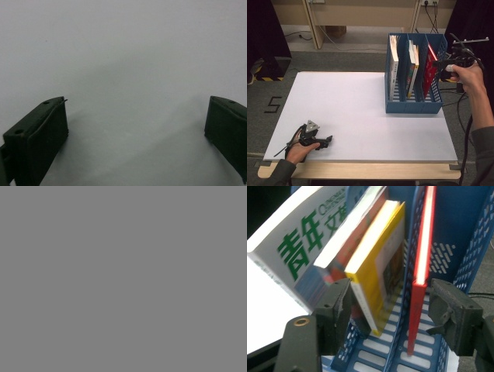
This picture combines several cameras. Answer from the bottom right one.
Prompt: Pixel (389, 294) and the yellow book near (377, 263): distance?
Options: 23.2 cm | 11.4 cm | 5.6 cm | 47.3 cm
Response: 11.4 cm

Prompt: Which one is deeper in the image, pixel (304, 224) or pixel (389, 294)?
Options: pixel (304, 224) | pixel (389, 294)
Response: pixel (389, 294)

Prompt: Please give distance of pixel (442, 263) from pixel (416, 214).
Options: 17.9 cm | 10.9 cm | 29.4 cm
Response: 17.9 cm

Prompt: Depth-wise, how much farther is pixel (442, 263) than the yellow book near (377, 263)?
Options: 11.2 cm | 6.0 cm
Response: 11.2 cm

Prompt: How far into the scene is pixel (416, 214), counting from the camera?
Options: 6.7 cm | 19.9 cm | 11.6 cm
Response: 19.9 cm

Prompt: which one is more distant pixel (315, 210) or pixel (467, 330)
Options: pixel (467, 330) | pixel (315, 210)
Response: pixel (315, 210)

